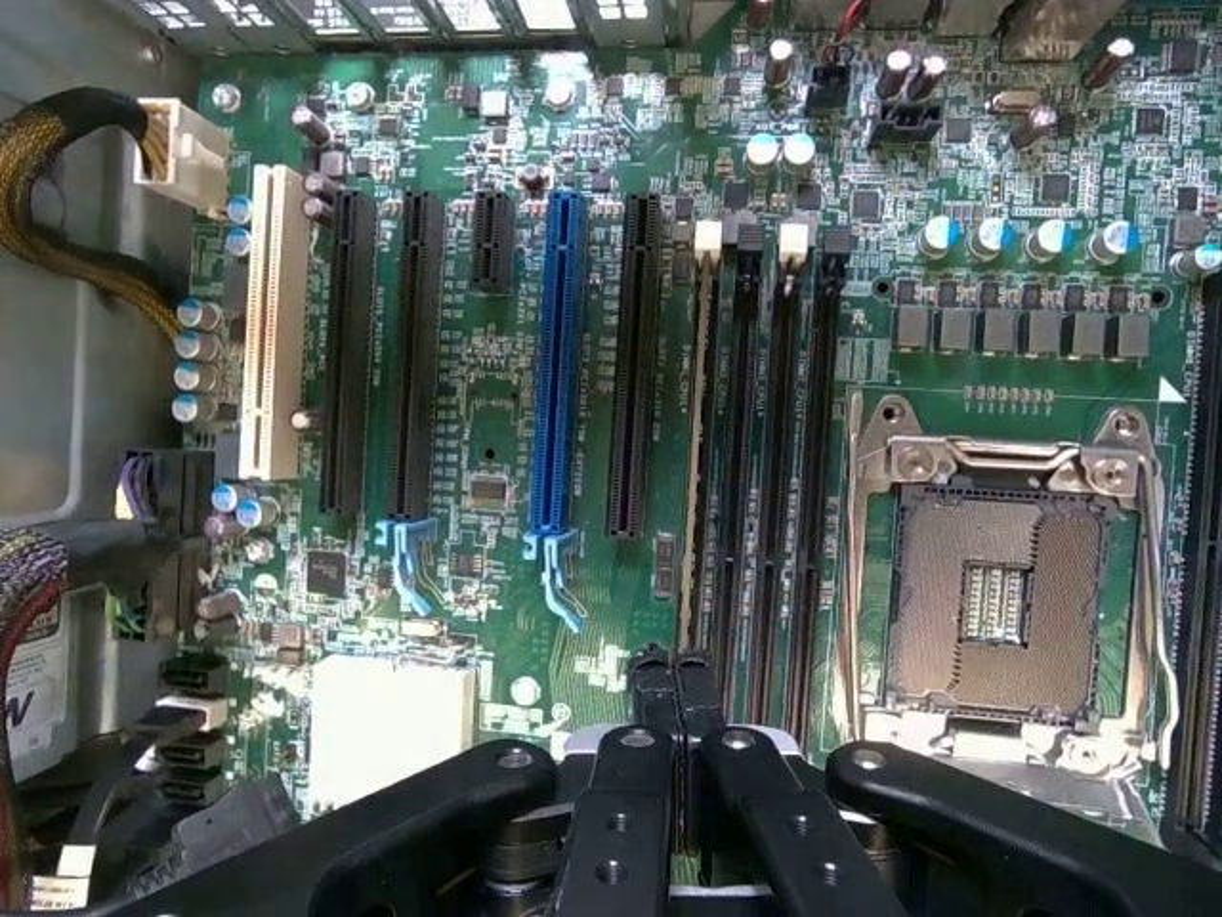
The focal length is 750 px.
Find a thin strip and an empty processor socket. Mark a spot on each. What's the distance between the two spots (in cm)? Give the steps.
Thin strip: pixel (695, 459), depth ~ 18.5 cm
Empty processor socket: pixel (993, 595), depth ~ 19.1 cm
Offset across the image ~ 8.4 cm
Depth offset = 19.1 - 18.5 = 0.6 cm
Distance = sqrt(offset across the image**2 + depth offset**2) = sqrt(8.4**2 + 0.6**2) = 8.4 cm
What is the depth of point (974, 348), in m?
0.190
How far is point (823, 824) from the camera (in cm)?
8.5
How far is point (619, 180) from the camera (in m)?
0.205
